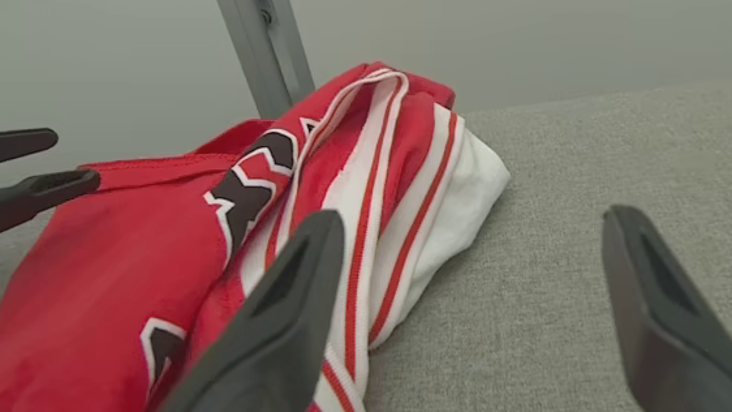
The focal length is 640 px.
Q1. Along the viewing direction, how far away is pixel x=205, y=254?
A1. 205 mm

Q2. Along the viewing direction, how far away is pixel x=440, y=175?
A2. 256 mm

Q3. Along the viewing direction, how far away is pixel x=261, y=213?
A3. 230 mm

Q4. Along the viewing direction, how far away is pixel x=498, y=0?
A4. 619 mm

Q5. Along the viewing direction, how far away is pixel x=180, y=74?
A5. 721 mm

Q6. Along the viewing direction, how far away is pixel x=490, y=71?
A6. 663 mm

